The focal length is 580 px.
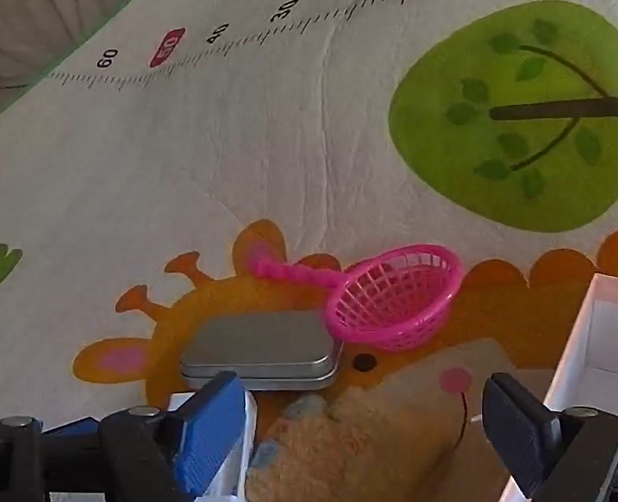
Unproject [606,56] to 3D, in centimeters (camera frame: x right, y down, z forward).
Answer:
(16.0, -10.7, 27.6)

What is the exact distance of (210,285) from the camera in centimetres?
41.6

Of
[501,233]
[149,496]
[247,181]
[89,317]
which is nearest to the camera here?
[149,496]

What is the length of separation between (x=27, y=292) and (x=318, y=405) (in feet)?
1.007

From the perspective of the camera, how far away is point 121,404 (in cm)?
34.5

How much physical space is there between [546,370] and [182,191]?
34.8cm

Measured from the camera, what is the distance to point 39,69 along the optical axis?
4.413ft

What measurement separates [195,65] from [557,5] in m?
0.362

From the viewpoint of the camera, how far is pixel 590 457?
7.6 cm

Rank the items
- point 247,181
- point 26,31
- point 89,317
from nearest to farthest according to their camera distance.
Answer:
point 89,317, point 247,181, point 26,31

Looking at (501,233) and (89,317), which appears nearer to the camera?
(501,233)

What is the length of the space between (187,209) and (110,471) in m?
0.430

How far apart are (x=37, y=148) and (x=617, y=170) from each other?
0.600 metres

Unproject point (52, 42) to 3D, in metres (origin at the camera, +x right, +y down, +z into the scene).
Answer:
(-0.643, -0.507, 1.281)

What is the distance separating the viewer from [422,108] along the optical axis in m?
0.356

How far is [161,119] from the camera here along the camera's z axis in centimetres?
56.7

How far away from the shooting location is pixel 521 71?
0.310m

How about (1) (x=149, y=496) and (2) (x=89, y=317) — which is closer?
(1) (x=149, y=496)

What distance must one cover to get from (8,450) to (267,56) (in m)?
0.429

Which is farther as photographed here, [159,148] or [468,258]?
[159,148]

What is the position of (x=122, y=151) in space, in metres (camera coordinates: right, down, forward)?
(-0.196, -0.103, 0.585)

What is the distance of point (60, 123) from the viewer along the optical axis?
0.638 metres

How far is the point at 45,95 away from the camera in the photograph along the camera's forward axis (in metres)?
0.673
